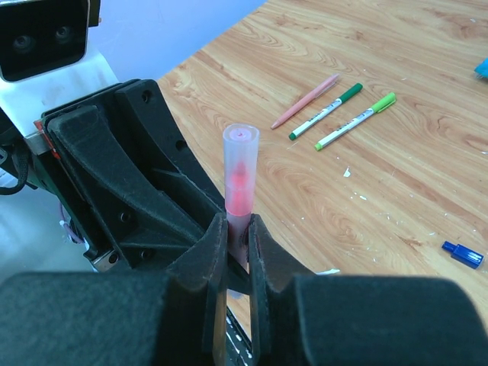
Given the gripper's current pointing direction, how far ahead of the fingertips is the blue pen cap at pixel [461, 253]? In the gripper's forward direction, the gap from the tips to the blue pen cap at pixel [461, 253] measures 5.3 centimetres.
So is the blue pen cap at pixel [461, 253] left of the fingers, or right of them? To grasp the blue pen cap at pixel [461, 253], the jaws have to slide right.
